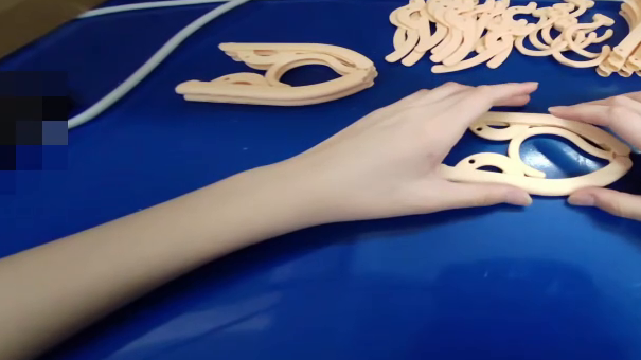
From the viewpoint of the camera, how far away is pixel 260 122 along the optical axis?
29.4cm

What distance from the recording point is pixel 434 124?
0.174 metres

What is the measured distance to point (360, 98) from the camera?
27.5 cm

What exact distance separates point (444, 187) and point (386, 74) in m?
0.147

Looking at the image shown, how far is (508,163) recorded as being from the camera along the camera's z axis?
20.0 cm

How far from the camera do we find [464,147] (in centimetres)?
21.6

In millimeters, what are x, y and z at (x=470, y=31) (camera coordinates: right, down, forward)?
(107, -161, 252)

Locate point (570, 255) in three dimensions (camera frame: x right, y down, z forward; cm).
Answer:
(12.3, 6.1, 17.1)

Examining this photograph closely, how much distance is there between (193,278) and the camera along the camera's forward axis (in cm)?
24.6

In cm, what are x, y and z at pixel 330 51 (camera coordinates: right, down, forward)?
(-0.3, -13.1, 28.2)

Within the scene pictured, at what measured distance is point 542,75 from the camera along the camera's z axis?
22.4 centimetres

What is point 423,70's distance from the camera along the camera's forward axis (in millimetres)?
263

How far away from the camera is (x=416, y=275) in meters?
0.202

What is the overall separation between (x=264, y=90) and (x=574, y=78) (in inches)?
9.44
